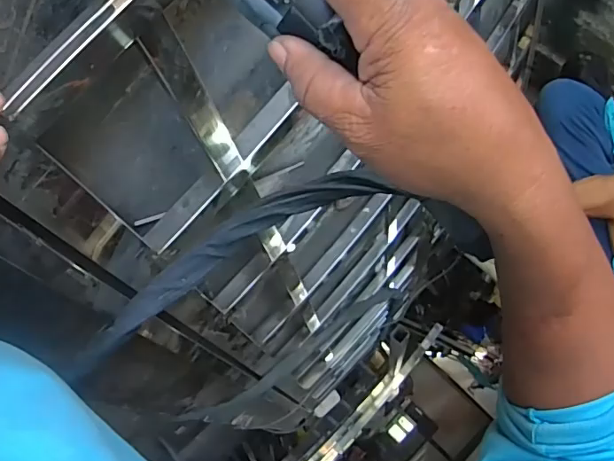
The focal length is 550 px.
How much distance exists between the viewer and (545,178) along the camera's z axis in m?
0.211

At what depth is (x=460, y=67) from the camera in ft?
0.657

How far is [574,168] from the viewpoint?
1223 mm

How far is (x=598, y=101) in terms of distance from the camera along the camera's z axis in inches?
47.62

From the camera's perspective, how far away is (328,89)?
0.225m

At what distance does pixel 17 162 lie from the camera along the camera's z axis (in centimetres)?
27.7
